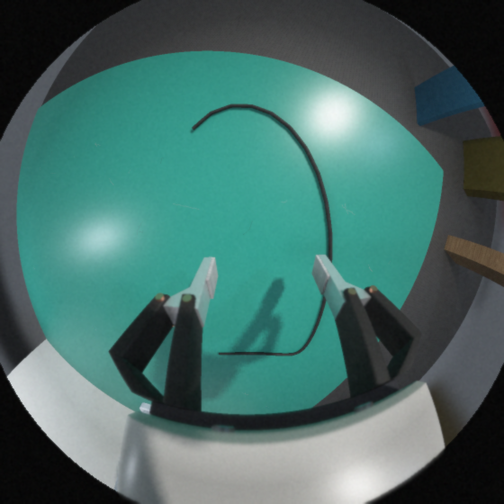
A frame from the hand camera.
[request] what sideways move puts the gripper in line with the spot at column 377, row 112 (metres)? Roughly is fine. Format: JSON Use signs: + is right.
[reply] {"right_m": 0.13}
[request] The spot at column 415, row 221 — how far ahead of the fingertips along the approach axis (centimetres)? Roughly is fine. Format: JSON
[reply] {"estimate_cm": 4}
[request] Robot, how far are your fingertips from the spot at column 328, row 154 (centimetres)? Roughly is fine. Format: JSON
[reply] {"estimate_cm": 11}
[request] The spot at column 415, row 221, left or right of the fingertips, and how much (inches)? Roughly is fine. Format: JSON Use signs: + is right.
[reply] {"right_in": 7}
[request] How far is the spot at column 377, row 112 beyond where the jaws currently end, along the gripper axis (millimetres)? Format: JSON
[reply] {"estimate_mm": 77}
